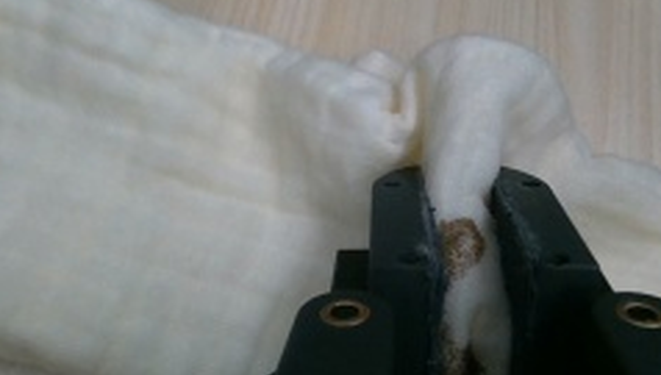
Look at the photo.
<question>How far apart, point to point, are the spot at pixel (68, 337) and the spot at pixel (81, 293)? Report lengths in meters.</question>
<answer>0.009m</answer>
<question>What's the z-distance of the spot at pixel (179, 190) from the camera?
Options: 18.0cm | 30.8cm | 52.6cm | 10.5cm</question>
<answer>10.5cm</answer>
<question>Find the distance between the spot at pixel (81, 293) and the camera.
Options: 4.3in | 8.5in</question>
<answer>4.3in</answer>
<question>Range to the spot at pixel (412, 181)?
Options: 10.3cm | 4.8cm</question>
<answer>10.3cm</answer>
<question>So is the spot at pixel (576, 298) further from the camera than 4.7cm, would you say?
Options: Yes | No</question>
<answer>Yes</answer>
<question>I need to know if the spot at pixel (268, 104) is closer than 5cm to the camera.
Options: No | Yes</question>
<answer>No</answer>
